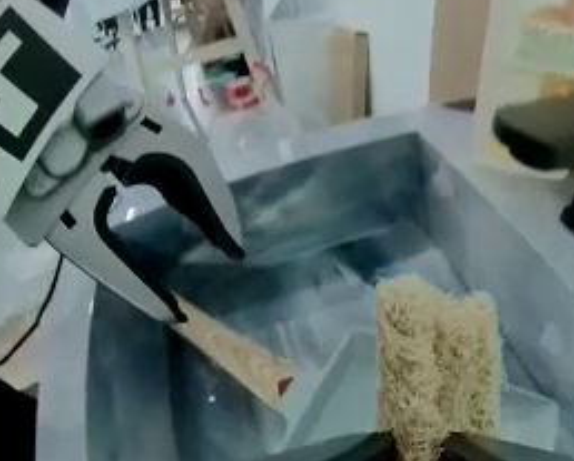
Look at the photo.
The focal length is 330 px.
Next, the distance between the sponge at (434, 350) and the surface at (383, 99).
82.6 cm.
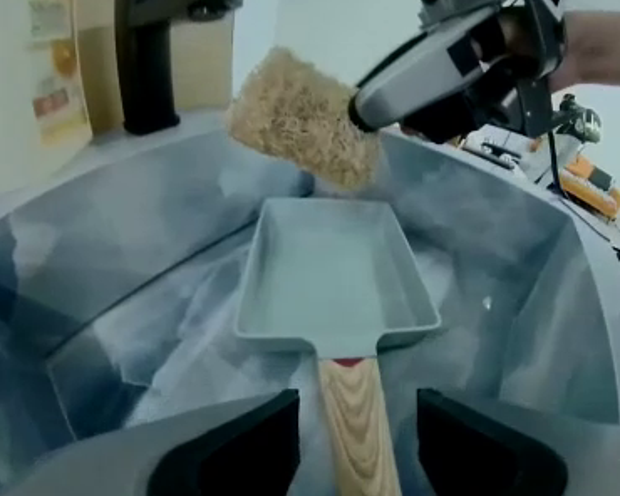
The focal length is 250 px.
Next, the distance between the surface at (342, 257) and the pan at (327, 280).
4.2 cm.
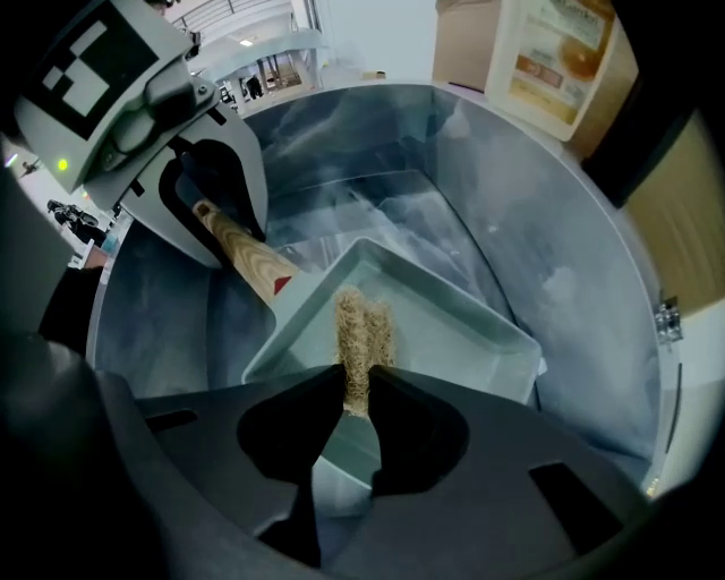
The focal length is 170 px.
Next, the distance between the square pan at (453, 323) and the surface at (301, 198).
25.2 cm.
